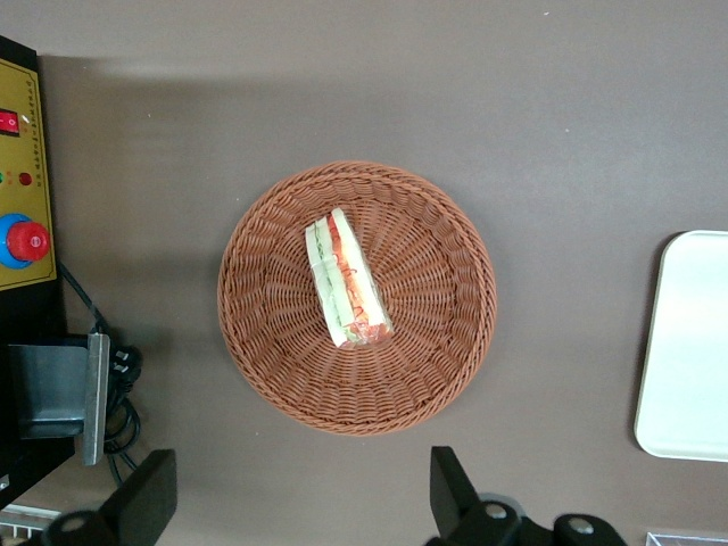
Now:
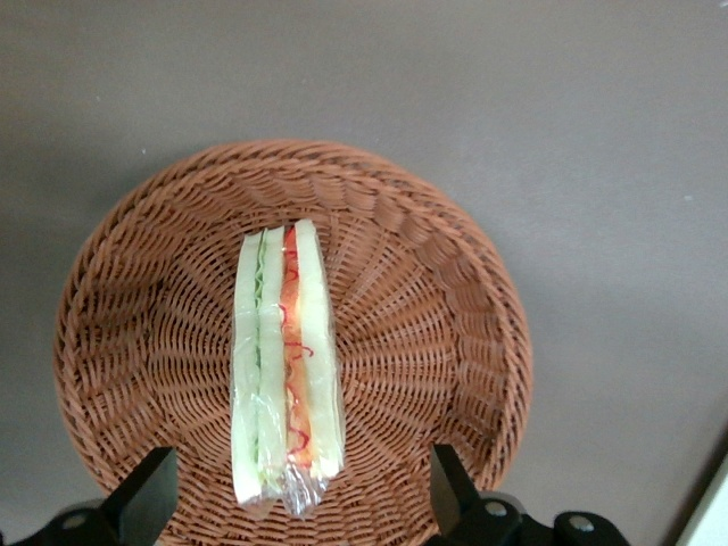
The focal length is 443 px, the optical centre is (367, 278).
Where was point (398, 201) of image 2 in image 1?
[382, 181]
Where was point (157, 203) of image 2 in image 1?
[256, 220]
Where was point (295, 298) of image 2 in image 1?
[340, 247]
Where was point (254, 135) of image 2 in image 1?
[296, 171]
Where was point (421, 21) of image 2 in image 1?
[371, 79]
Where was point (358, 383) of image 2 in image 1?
[394, 300]
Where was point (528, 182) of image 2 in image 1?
[462, 150]
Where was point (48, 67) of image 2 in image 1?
[179, 168]
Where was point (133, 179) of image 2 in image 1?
[235, 215]
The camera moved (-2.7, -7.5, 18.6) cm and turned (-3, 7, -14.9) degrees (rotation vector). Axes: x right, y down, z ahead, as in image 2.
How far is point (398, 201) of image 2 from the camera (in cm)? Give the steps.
Match in image 1: (382, 181)
Lens distortion: small
With the camera's turn undone = (382, 181) rotated by (3, -7, 14.9) degrees = (356, 157)
Disparity in y = 157 − 201 = -44 px
Pixels from centre = 157 − 278 = -121 px
Depth = (focal length × move down − pixels from centre × move ahead) / disparity = (443 × (-7.5) − (-121) × 18.6) / (-44) = (-3322.5 − (-2250.6)) / (-44) = -1071.9 / (-44) = 24.4 cm
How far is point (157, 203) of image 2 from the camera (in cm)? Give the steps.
Match in image 1: (256, 220)
Lens distortion: small
With the camera's turn undone = (256, 220) rotated by (3, -7, 14.9) degrees = (219, 159)
Disparity in x = 219 − 157 = 62 px
Pixels from centre = 219 − 367 = -148 px
Depth = (focal length × move right − pixels from centre × move ahead) / disparity = (443 × (-2.7) − (-148) × 18.6) / 62 = (-1196.1 − (-2752.8)) / 62 = 1556.7 / 62 = 25.1 cm
